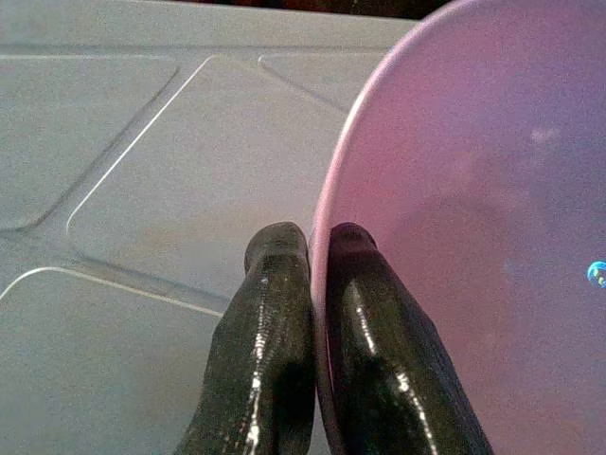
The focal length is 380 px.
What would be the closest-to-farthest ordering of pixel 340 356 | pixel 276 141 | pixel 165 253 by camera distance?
1. pixel 340 356
2. pixel 165 253
3. pixel 276 141

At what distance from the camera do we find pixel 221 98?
0.15m

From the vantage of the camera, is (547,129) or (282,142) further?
(282,142)

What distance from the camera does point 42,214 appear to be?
0.11 metres

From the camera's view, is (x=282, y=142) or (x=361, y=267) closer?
(x=361, y=267)

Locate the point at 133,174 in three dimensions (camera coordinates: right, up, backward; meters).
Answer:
(-0.054, 0.015, -0.122)

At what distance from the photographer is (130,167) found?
0.12 metres

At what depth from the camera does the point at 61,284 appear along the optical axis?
0.10m

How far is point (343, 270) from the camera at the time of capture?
70 mm

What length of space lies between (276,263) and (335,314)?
0.046 ft

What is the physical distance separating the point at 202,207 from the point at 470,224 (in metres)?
0.09

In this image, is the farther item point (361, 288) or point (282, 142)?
point (282, 142)

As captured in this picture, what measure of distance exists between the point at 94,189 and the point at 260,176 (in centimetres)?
5.4

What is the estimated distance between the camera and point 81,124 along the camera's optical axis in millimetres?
124

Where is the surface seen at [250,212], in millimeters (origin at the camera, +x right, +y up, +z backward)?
(-18, 3, -131)

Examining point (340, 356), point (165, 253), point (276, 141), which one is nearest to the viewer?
point (340, 356)

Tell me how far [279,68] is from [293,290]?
0.14 m

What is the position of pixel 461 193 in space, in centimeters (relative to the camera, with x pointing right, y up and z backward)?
(5.3, 0.9, -12.6)

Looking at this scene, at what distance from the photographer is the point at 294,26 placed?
0.637 ft

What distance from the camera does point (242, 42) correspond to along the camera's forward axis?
0.17 meters

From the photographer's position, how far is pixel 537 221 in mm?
132

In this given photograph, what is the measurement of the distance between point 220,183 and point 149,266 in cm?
3.9
